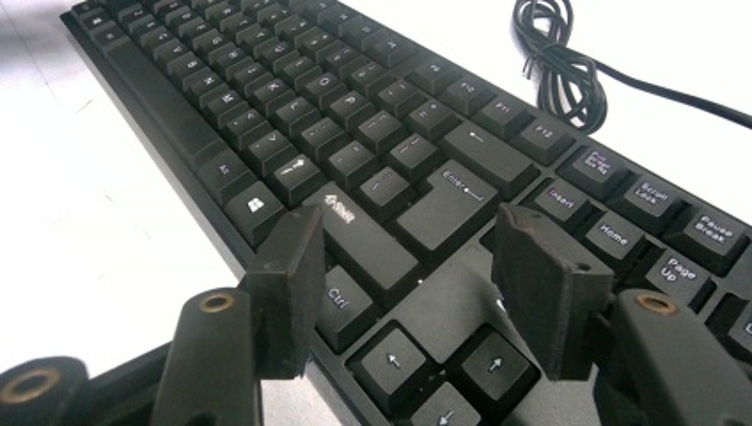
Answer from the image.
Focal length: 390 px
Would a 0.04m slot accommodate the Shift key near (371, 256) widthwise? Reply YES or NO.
YES
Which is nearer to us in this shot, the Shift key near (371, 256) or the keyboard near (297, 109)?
the Shift key
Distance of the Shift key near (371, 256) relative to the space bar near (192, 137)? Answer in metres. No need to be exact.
0.10m
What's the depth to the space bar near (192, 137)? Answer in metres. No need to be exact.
0.16m
